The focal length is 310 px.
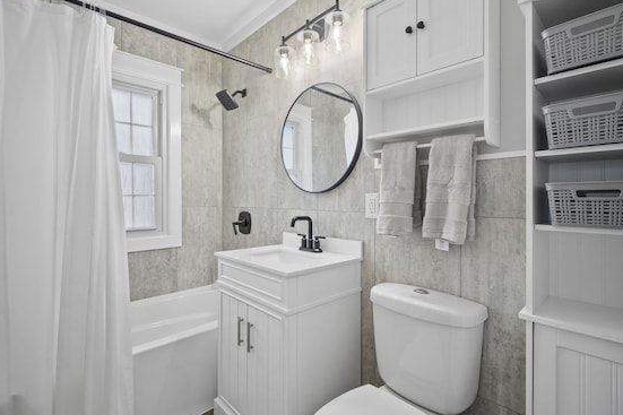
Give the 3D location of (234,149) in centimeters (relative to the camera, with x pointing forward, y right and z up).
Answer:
(261, -66, 50)

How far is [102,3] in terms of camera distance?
6.96 ft

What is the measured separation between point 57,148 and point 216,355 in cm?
146

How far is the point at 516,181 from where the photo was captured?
1.15 metres

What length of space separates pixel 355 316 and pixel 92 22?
6.48ft

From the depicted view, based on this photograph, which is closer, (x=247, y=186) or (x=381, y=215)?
(x=381, y=215)

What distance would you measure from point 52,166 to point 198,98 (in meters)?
1.44

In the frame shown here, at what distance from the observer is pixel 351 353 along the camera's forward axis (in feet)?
5.25

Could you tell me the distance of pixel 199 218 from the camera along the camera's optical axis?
8.68 feet

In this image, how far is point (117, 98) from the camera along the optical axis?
2.27 m

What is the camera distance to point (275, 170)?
86.1 inches

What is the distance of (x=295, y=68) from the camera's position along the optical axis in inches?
78.7

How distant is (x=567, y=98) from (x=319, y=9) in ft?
4.71

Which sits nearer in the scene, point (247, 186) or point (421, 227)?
point (421, 227)

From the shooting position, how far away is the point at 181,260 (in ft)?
8.31

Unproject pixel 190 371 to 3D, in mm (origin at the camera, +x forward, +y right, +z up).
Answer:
(1888, -729, -978)

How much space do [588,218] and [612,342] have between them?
1.03ft

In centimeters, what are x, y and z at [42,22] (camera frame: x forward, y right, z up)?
(137, -125, 86)

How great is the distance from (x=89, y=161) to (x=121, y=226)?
1.14ft

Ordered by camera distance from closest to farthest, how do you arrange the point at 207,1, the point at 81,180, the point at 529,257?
the point at 529,257 → the point at 81,180 → the point at 207,1

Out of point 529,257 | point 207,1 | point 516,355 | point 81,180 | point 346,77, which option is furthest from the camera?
point 207,1

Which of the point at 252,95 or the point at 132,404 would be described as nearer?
the point at 132,404

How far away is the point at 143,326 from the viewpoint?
2.26 meters
